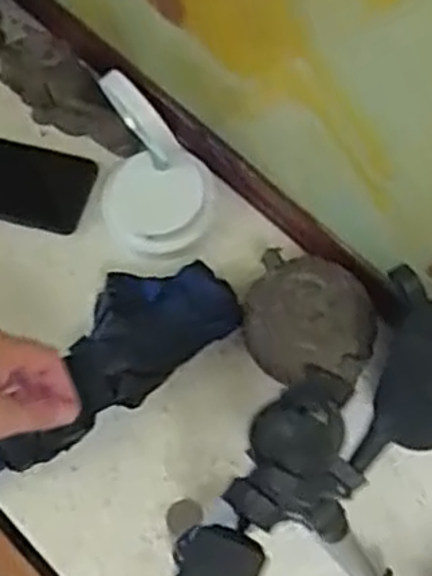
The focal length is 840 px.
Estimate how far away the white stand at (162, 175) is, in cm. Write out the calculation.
Edges: (127, 77), (131, 251)
Actual size ≈ 14.3 cm
Size in pixels = √((131 - 127)² + (251 - 77)²) = 174 px
Distance = focal length × actual size / size in pixels = 840 × 14.3 / 174 = 69.0 cm
